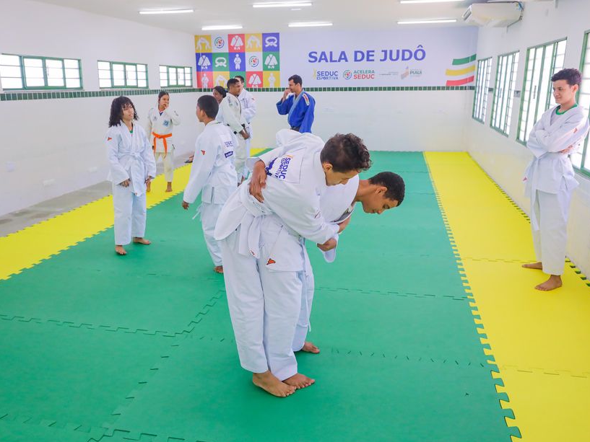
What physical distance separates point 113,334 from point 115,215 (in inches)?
72.9

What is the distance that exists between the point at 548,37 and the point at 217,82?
353 inches

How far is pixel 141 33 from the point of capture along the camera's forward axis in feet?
33.6

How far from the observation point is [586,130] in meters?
4.05

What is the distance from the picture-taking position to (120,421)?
259cm

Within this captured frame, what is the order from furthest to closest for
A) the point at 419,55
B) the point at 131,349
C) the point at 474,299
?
the point at 419,55 → the point at 474,299 → the point at 131,349

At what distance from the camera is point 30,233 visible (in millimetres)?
5775

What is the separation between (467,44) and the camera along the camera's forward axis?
11.8m

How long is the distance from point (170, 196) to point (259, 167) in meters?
5.45

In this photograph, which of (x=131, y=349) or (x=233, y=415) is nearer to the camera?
(x=233, y=415)

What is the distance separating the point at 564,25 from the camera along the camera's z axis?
550 centimetres

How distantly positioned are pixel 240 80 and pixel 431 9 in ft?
13.6

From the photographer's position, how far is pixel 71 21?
798cm

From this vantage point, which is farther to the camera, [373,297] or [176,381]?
[373,297]

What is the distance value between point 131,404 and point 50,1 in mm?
6927

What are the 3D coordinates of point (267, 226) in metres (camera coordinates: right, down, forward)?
(-0.14, 0.03, 2.52)

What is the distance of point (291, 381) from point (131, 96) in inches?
335

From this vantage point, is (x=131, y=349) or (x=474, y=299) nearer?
(x=131, y=349)

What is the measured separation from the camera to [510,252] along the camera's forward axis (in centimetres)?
521

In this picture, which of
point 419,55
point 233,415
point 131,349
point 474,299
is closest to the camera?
point 233,415

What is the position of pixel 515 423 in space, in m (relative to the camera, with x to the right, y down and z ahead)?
(1.18, 1.09, 2.59)

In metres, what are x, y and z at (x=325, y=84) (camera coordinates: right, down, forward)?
(0.80, -3.62, 12.70)

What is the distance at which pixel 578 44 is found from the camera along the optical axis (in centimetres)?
501
